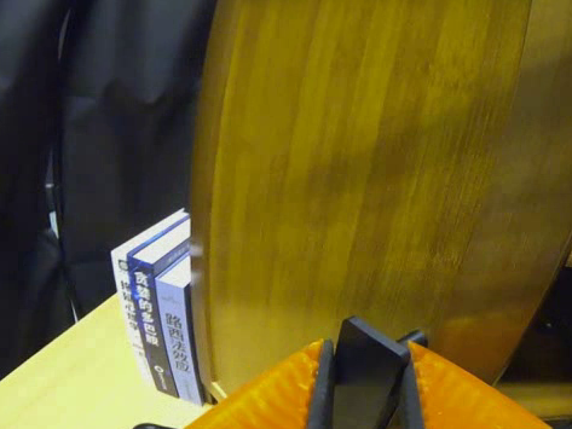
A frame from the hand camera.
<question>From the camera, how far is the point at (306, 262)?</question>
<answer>0.208 meters.</answer>
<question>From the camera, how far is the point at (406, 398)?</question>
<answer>0.099 meters.</answer>
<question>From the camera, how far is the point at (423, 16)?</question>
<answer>0.124 meters.</answer>
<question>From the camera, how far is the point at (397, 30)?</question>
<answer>0.136 meters.</answer>
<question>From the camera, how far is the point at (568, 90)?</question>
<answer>0.085 meters.</answer>
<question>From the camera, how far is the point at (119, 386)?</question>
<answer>0.480 meters.</answer>
